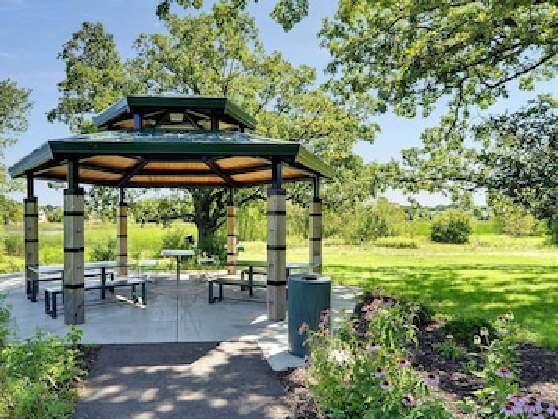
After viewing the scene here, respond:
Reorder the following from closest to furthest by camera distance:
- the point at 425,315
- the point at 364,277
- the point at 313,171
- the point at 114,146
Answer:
the point at 114,146, the point at 425,315, the point at 313,171, the point at 364,277

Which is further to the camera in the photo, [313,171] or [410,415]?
[313,171]

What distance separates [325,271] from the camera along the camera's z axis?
14162mm

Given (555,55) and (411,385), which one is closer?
(411,385)

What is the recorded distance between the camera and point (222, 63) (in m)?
14.4

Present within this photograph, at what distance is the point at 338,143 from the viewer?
14.4 metres

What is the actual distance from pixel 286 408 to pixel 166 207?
44.0 feet

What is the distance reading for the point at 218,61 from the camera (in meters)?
14.3

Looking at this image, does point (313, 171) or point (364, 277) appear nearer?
point (313, 171)

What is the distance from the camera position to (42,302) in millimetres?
7825

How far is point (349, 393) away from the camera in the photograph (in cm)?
365

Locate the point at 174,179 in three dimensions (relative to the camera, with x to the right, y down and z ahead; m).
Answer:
(-2.89, -0.81, 10.90)

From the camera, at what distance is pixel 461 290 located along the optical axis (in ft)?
34.5

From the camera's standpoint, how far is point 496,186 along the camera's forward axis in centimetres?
402

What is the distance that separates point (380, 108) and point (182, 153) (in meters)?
6.29

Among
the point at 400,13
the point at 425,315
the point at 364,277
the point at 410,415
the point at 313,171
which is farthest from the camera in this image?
the point at 364,277

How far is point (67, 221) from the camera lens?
19.1 ft

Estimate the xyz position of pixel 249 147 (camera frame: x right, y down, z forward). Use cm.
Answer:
(-49, -90, 616)

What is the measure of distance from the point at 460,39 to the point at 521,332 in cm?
622

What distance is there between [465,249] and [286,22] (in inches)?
751

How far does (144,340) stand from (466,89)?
32.7 ft

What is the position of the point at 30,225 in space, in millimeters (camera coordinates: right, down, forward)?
(-5323, 347, 8093)

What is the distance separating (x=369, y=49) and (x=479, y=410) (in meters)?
8.73
